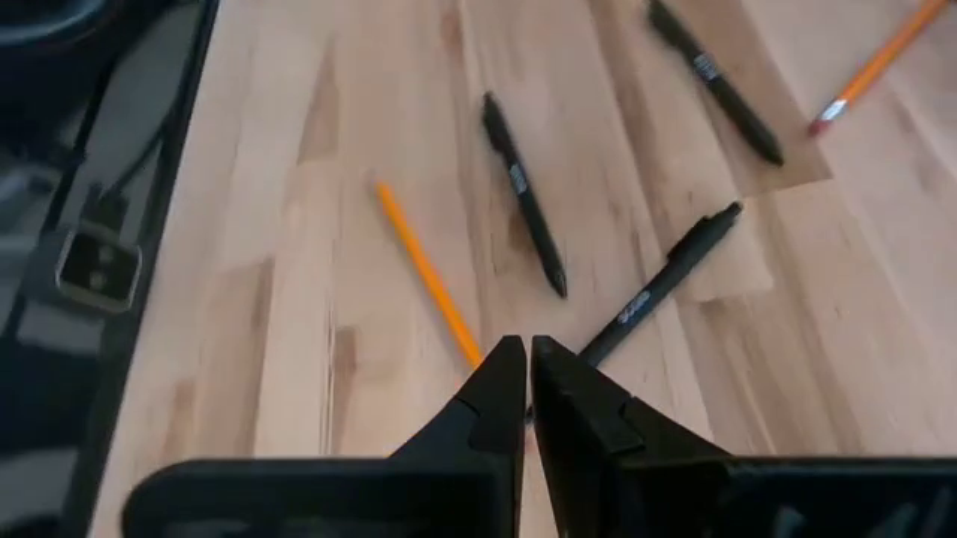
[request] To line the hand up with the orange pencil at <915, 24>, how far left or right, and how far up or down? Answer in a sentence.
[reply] Shift 209 millimetres to the right and 87 millimetres up.
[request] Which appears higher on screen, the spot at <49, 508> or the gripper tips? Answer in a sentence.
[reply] The gripper tips are higher in the photo.
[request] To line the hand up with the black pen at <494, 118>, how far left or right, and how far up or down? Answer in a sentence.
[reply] Shift 7 millimetres to the left and 39 millimetres up.
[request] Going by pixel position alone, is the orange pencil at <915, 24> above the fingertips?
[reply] Yes.
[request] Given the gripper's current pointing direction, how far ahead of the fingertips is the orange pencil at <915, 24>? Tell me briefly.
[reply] Estimated 182 millimetres.
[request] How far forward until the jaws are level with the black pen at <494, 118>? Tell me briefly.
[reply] The black pen at <494, 118>: 209 millimetres.
